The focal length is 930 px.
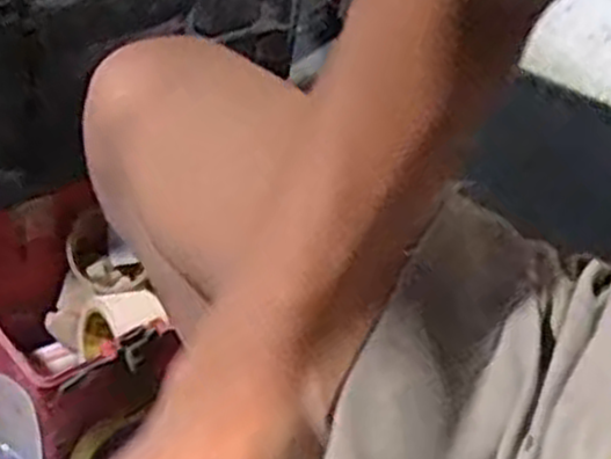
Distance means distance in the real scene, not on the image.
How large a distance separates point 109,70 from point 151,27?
34.0 centimetres

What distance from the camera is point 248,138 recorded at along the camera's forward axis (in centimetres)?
45.4

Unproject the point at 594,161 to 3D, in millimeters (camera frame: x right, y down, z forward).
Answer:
(212, -53, 743)

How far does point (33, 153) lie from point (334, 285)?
48.5 centimetres

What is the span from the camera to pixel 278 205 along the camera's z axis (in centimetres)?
42.2

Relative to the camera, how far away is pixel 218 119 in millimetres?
471

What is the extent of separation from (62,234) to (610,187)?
0.45 metres

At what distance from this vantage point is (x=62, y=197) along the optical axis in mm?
804

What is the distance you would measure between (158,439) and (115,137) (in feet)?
0.59

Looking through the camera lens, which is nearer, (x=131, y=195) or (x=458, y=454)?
(x=458, y=454)

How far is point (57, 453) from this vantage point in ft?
2.40

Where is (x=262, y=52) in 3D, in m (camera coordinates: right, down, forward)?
(-0.044, -0.179, 0.936)

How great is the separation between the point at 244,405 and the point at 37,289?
496mm

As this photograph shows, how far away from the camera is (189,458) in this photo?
36.9 cm

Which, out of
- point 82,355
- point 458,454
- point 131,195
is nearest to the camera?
point 458,454

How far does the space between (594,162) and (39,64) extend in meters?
0.45

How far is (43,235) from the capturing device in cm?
80.4

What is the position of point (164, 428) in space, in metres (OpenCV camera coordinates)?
(-0.059, 0.081, 0.385)

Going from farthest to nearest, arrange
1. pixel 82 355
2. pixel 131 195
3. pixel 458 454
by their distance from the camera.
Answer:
pixel 82 355 → pixel 131 195 → pixel 458 454

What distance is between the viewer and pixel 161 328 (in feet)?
2.33

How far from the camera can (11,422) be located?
68.7 centimetres

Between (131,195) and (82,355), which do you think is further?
(82,355)
